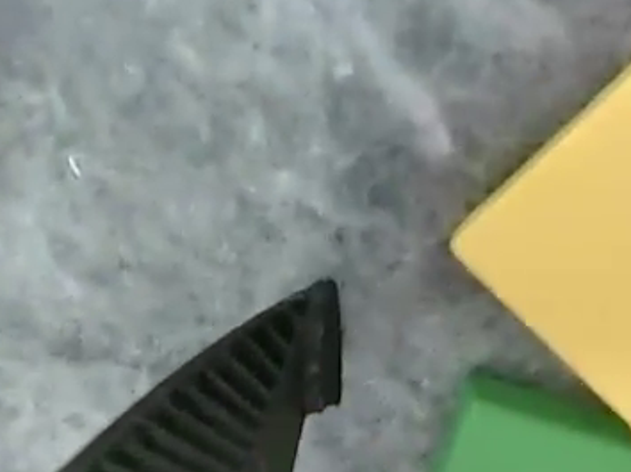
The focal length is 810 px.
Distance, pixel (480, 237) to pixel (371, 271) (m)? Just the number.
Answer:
0.021
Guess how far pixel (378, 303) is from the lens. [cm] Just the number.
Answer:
14.2
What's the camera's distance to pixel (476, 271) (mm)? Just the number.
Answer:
131
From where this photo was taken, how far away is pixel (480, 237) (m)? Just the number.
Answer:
0.129
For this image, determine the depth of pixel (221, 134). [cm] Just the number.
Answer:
13.1
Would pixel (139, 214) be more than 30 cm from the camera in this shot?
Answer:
no
